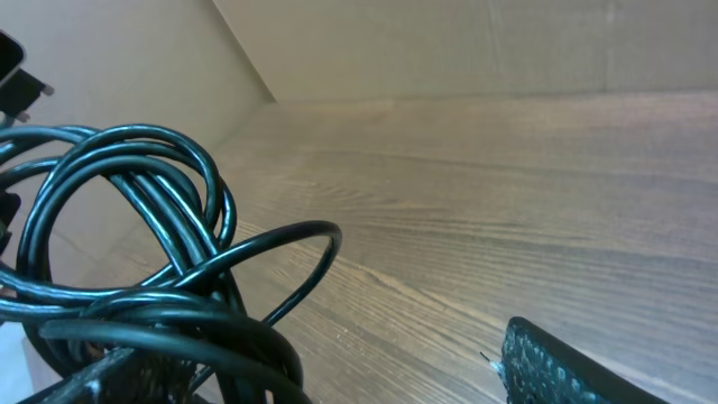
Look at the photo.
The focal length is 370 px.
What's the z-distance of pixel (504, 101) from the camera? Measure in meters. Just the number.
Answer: 0.599
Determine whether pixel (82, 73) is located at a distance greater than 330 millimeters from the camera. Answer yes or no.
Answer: Yes
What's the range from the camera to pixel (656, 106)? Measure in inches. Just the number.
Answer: 18.0
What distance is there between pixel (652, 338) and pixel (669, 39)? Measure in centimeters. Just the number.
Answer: 35.7
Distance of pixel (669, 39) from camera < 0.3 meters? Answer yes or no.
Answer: No
